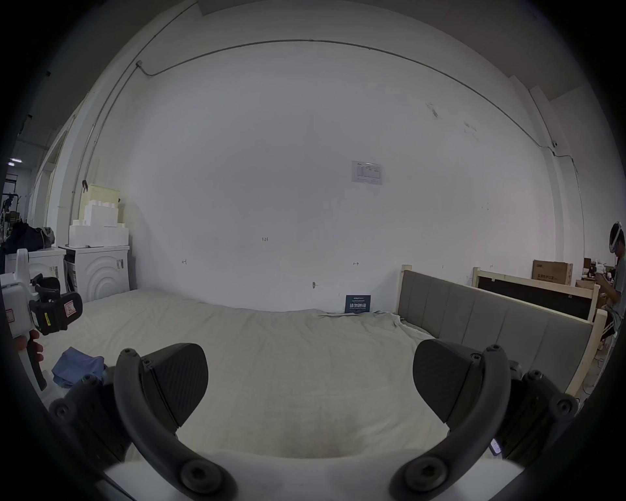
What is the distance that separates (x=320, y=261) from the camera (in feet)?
3.962

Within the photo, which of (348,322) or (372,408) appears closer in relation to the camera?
(372,408)

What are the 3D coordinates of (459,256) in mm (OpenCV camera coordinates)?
(1224, 43, 1248)

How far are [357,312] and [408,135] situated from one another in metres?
1.444

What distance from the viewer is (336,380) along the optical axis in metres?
0.502

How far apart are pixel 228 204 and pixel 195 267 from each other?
523 mm

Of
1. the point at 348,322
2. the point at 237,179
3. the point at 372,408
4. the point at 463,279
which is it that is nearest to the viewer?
the point at 372,408

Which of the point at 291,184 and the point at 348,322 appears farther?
the point at 291,184

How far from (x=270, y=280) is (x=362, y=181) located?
0.915 metres

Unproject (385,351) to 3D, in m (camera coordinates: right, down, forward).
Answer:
(0.298, 0.414, 0.654)

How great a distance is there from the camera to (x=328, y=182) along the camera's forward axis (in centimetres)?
119.0

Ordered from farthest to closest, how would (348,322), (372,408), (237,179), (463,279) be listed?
(463,279) → (237,179) → (348,322) → (372,408)

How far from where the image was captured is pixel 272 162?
1.168 m

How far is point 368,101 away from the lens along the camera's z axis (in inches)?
46.01

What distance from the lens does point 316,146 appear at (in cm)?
117.4

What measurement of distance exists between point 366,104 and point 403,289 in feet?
4.765

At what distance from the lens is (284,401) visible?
1.321 feet

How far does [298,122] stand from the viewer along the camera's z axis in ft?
3.800

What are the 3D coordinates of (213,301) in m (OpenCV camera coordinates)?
(-0.720, 0.364, 1.186)

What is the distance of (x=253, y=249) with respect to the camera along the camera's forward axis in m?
1.187

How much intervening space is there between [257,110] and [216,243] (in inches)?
42.07

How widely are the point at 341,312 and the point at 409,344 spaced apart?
23.31 inches

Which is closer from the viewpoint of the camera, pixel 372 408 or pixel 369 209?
pixel 372 408
